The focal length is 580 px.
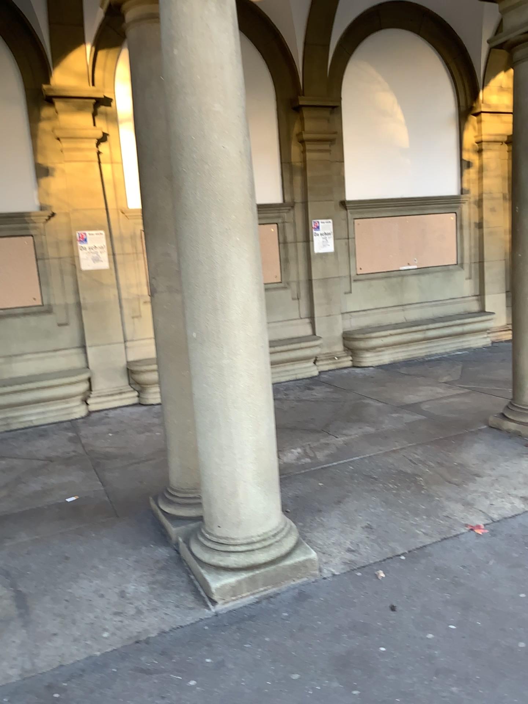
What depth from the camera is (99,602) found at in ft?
9.39

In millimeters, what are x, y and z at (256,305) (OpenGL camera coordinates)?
(-34, 189, -2822)

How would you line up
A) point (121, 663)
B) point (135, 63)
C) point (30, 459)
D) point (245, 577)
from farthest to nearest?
point (30, 459)
point (135, 63)
point (245, 577)
point (121, 663)

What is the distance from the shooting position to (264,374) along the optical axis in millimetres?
2918

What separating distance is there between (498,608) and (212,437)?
1.50m

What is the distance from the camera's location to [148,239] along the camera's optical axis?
336 cm

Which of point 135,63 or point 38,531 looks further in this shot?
point 38,531

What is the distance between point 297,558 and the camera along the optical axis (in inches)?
116

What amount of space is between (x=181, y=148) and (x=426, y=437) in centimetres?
321

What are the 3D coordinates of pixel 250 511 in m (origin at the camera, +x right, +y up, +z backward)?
(-0.06, -0.83, -2.90)

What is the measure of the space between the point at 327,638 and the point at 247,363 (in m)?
1.26

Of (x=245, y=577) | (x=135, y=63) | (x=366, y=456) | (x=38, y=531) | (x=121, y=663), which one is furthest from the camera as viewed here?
(x=366, y=456)

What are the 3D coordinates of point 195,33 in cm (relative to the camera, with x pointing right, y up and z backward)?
(-30, 137, -256)

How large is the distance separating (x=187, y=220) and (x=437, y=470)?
2.58 metres

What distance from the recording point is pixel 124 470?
14.9ft

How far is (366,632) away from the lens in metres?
2.50

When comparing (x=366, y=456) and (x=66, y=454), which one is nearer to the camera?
(x=366, y=456)

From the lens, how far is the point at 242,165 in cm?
270

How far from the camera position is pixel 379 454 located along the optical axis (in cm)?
454

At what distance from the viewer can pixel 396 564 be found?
9.87 feet

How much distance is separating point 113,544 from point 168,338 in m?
1.25

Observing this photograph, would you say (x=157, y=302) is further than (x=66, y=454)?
No

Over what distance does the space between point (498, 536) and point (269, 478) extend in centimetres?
131
